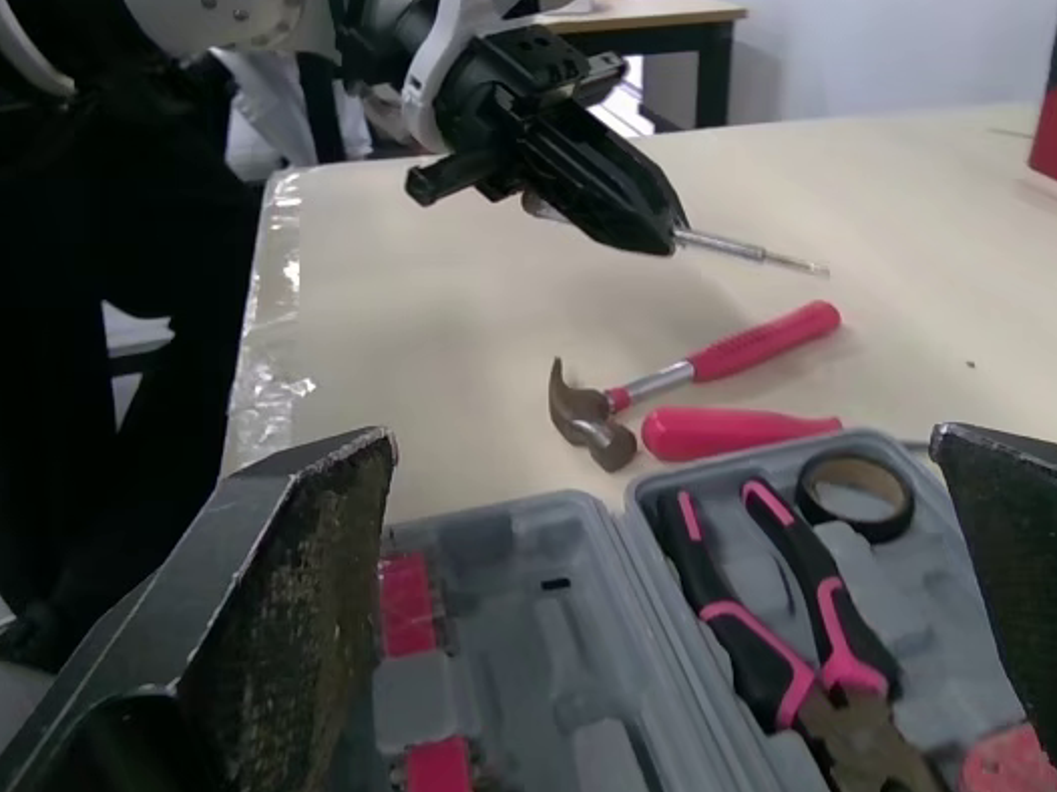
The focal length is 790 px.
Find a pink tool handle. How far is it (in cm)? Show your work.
Pixel: (676, 433)
Endpoints: (642, 435), (818, 435)
Size in the image = 818 - 642 = 176 px
True size: about 7.4 cm
Distance = focal length * true size / size in the image = 790 * 7.4 / 176 = 33.2 cm
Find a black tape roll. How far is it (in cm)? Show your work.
Pixel: (844, 469)
Endpoints: (801, 478), (912, 512)
Size in the image = sqrt((912 - 801)^2 + (512 - 478)^2) = 116 px
True size: about 4.2 cm
Distance = focal length * true size / size in the image = 790 * 4.2 / 116 = 28.6 cm
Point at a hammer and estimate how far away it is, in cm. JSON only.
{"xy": [581, 413], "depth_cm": 35.9}
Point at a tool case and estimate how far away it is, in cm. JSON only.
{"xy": [577, 674], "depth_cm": 24.5}
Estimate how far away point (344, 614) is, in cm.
8.1
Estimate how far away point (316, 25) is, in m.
0.33
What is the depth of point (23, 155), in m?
0.35
